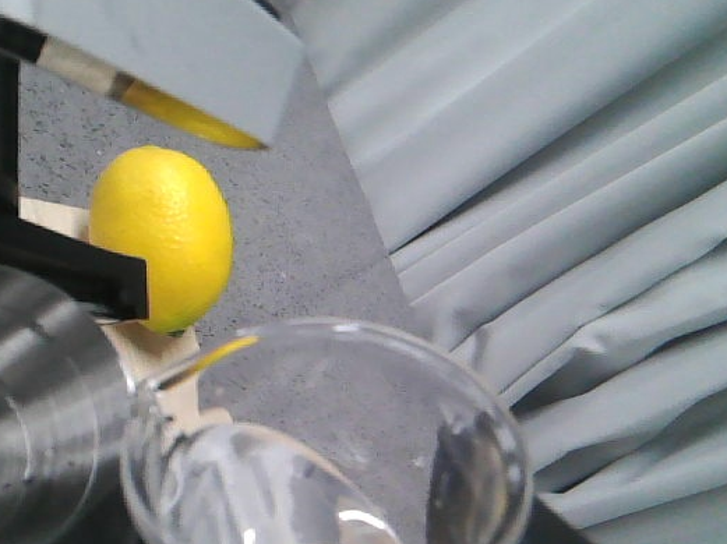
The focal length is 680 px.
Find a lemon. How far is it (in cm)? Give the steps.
Location: (159, 211)
Edges: (117, 158), (212, 304)
Apparent size = sqrt((212 - 117)^2 + (304 - 158)^2) = 174 px
Real size ≈ 7.7 cm
Depth = focal length * real size / apparent size = 680 * 7.7 / 174 = 30.1 cm
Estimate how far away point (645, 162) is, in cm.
54.2
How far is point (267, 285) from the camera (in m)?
0.473
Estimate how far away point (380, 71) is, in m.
0.724
